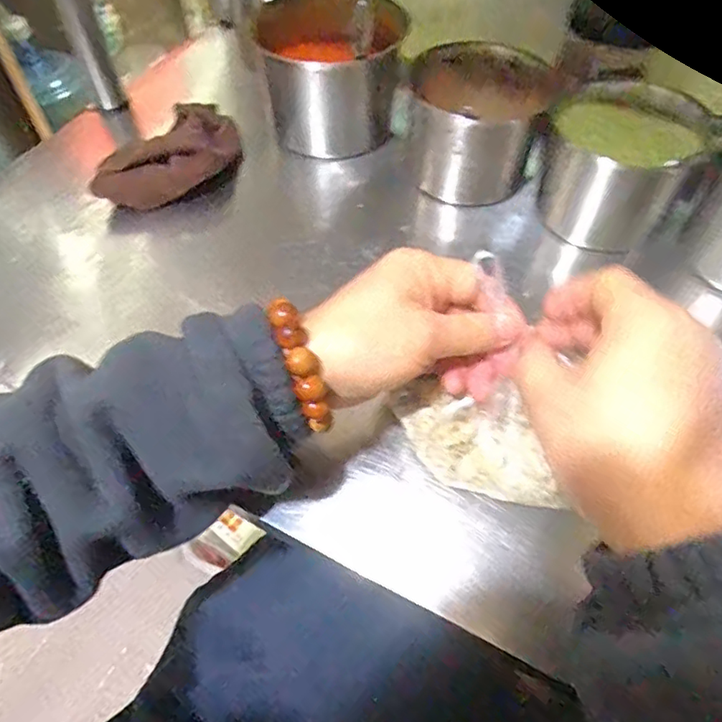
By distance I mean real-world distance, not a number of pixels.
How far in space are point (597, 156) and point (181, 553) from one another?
3.184ft

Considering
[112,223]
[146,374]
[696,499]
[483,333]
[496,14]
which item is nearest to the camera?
[696,499]

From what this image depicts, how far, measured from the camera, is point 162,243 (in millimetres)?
564

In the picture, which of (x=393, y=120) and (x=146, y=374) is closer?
(x=146, y=374)

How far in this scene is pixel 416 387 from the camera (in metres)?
0.379

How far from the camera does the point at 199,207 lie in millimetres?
570

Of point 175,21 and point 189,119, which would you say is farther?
point 175,21

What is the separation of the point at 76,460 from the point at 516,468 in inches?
9.33

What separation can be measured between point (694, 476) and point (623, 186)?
14.33 inches

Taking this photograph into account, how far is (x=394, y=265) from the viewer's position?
31.7 cm

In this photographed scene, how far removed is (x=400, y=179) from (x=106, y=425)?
44.3 cm

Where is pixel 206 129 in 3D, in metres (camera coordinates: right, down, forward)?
(-0.158, -0.237, 0.578)

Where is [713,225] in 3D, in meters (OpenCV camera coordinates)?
(0.306, -0.117, 0.490)

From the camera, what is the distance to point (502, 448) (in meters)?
0.338

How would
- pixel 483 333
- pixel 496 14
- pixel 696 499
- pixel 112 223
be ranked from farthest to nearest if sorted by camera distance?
pixel 496 14
pixel 112 223
pixel 483 333
pixel 696 499

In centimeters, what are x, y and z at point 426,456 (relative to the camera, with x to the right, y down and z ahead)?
(4.2, 6.2, 36.6)

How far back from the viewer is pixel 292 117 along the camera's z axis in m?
0.615

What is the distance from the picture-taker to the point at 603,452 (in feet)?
0.709

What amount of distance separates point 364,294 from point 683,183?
33.3 centimetres

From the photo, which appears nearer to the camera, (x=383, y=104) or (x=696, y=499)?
(x=696, y=499)

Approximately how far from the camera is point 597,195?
1.671ft

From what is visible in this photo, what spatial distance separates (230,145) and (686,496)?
0.530 metres

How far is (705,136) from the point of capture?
0.455m
